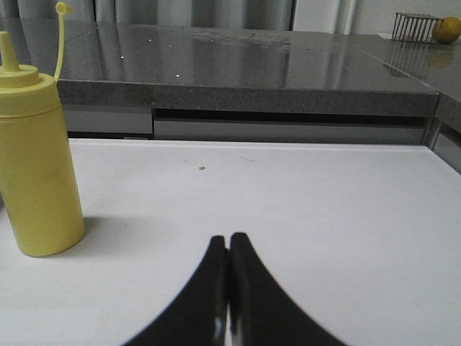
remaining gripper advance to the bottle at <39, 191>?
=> about 184 mm
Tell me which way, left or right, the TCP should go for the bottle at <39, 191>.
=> left
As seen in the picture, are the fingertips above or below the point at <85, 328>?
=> above
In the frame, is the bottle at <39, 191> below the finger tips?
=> no
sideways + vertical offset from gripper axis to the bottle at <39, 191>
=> left: 169 mm; down: 60 mm
